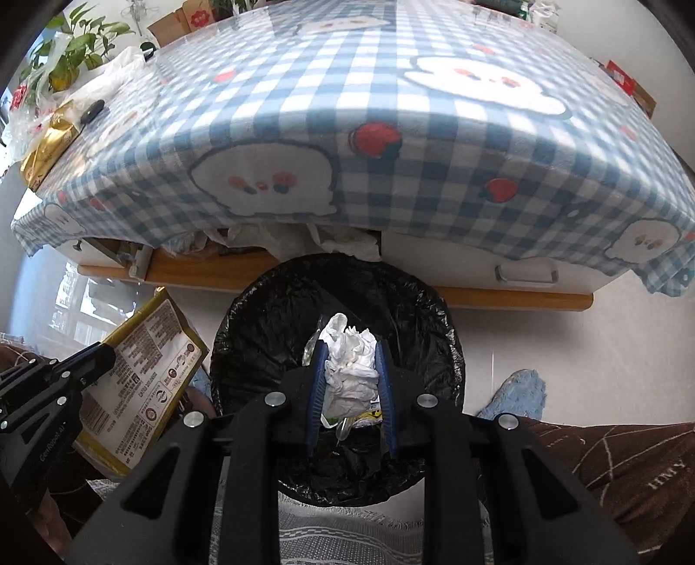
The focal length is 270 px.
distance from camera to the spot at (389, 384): 0.091 m
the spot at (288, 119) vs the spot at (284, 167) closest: the spot at (288, 119)
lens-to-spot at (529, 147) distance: 0.105 m
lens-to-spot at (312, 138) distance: 0.123 m
